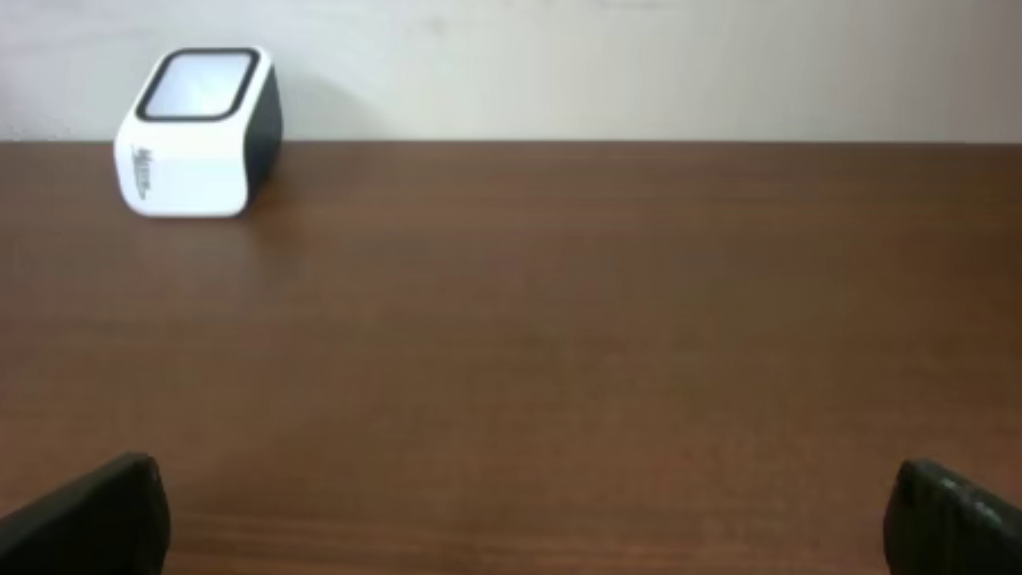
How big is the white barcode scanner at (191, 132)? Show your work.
Physical size ~ 11.2 cm
Opposite edges: (119, 132), (280, 132)
Size in pixels = 280 - 119 = 161 px
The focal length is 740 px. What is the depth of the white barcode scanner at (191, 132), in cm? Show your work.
Distance from the camera = focal length * physical size / size in pixels = 740 * 11.2 / 161 = 51.5 cm
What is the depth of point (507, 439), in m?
0.331
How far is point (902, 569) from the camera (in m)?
0.091
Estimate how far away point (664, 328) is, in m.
0.401
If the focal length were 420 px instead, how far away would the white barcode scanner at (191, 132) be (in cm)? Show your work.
Distance from the camera = focal length * physical size / size in pixels = 420 * 11.2 / 161 = 29.2 cm
